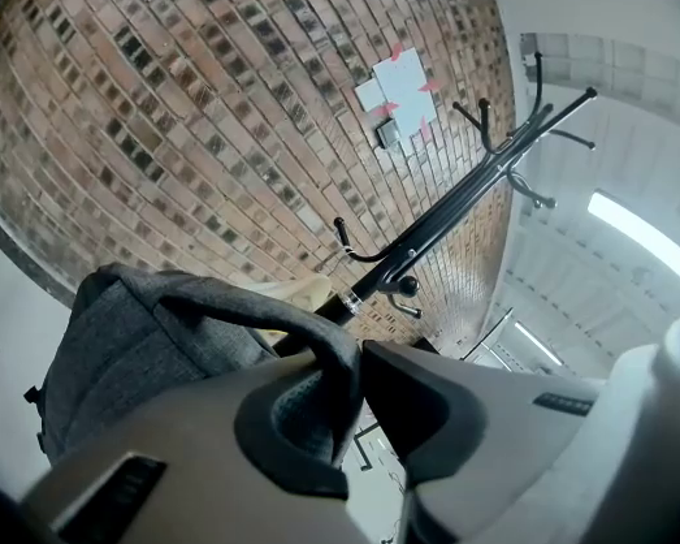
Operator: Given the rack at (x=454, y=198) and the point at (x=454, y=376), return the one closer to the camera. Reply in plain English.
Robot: Out of the rack at (x=454, y=198) and the point at (x=454, y=376), closest to the camera is the point at (x=454, y=376).
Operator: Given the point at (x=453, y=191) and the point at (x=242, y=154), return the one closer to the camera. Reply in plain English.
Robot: Out of the point at (x=453, y=191) and the point at (x=242, y=154), closest to the camera is the point at (x=453, y=191).
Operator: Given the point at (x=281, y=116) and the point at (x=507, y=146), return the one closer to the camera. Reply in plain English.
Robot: Out of the point at (x=281, y=116) and the point at (x=507, y=146), closest to the camera is the point at (x=507, y=146).
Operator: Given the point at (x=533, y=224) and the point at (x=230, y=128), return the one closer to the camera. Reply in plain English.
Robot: Out of the point at (x=533, y=224) and the point at (x=230, y=128), closest to the camera is the point at (x=230, y=128).
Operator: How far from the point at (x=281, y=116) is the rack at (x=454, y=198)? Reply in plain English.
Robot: The distance of the rack at (x=454, y=198) from the point at (x=281, y=116) is about 507 millimetres.
